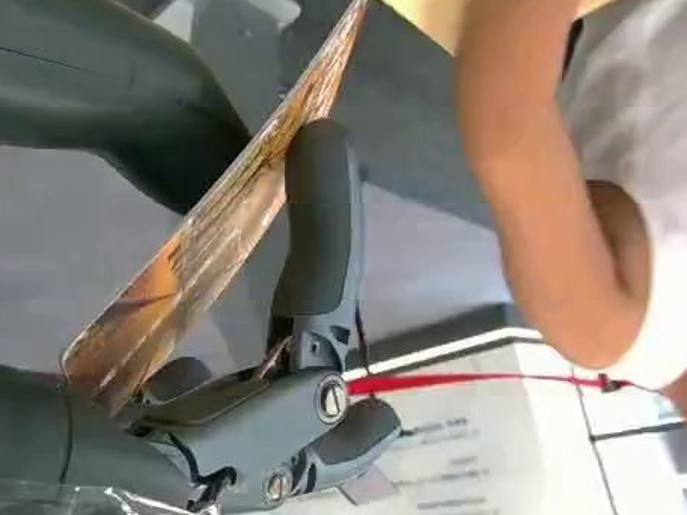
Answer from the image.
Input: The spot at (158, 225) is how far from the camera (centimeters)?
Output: 246.4
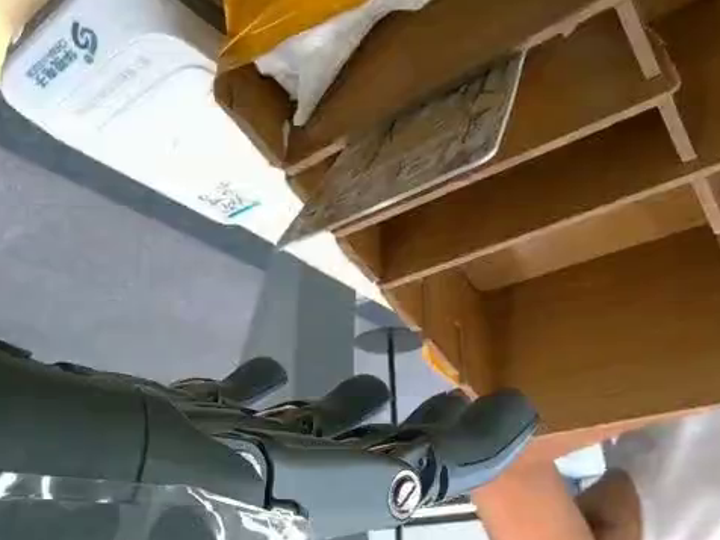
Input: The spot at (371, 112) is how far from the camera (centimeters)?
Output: 17.2
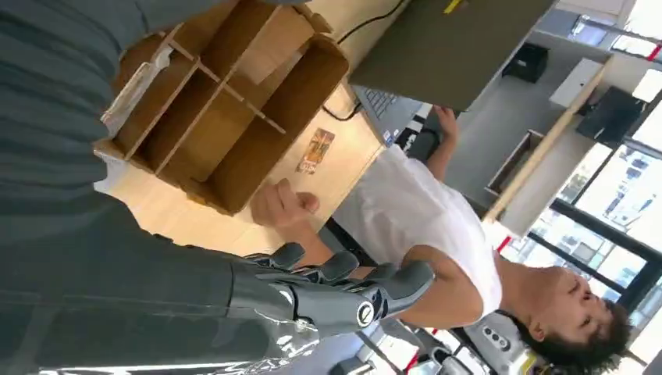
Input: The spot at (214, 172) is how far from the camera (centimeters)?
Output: 36.1
